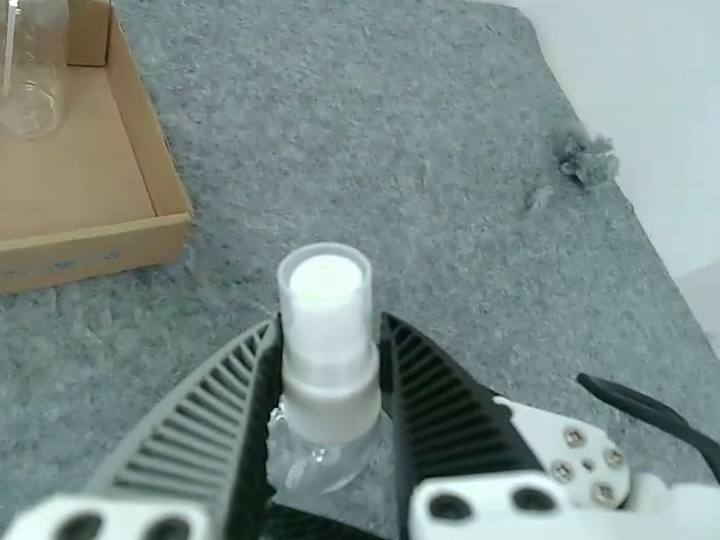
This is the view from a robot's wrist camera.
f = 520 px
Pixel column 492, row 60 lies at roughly 50 centimetres from the camera.
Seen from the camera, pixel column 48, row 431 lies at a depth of 23 centimetres.
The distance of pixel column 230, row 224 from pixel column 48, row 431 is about 14 centimetres.
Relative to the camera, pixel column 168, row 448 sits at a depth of 9 centimetres.
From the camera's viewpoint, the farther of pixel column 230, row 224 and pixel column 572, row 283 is pixel column 572, row 283.
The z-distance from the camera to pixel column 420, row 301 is 35 centimetres.
